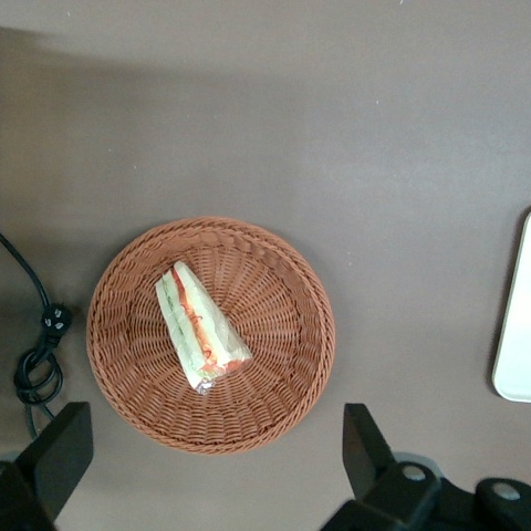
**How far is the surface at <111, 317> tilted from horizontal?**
56°

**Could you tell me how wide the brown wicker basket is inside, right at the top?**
28 centimeters

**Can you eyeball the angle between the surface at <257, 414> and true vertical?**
50°

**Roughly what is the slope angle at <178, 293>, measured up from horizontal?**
49°

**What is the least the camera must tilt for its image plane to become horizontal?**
9°

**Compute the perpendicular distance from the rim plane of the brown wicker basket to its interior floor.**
4 centimeters

